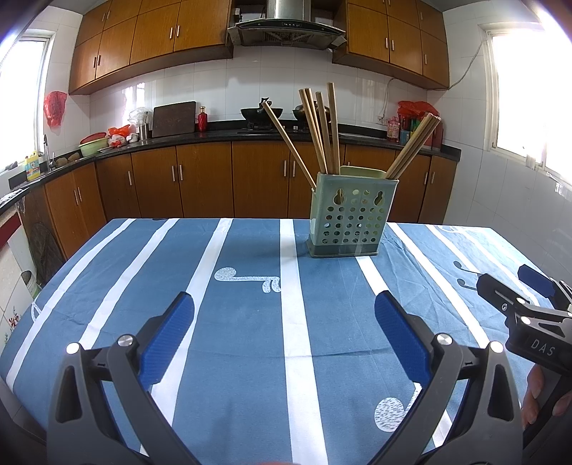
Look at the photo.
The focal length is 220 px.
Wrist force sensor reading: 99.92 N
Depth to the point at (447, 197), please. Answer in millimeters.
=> 1652 mm
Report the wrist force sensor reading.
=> The wrist force sensor reads 99.92 N.
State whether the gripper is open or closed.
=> The gripper is open.
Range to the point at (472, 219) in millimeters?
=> 1385 mm
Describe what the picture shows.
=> A kitchen with brown wooden cabinets is seen behind a table with a blue and white striped cover, on which a green holder of long sticks stands, with black gripper fingers in the foreground.
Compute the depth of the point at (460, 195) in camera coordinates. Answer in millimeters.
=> 1517 mm
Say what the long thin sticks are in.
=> The long thin sticks are in a green plastic holder with holes in its sides.
